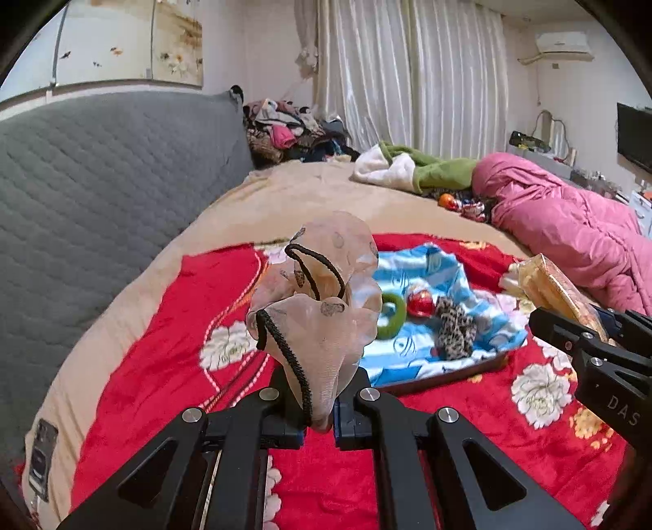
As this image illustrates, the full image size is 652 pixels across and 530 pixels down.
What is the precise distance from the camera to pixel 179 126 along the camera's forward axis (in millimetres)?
779

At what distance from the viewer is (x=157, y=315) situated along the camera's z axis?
39.9 cm

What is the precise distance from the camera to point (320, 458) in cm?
22.0

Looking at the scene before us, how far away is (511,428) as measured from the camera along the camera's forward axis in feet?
0.667

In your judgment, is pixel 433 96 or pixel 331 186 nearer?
pixel 331 186

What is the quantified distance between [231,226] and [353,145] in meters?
2.015

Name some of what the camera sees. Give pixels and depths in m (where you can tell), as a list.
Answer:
- phone [40, 456]
- pink duvet [570, 232]
- red ball [419, 303]: 0.364 m
- red floral blanket [163, 366]: 0.298 m
- green ring [391, 316]
- grey quilted headboard [101, 183]

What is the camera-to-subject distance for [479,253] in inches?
18.27

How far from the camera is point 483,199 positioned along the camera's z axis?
69.9 cm

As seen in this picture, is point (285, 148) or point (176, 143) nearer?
point (176, 143)

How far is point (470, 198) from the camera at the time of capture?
799mm

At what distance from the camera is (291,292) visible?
0.096 metres

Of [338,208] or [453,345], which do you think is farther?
[338,208]

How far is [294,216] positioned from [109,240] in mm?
553

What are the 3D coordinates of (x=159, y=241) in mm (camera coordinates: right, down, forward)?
(-521, -121, 678)

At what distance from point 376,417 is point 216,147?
1.345m

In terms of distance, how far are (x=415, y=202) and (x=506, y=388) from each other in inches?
29.12

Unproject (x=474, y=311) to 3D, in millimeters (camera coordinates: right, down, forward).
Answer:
(241, 50, 344)
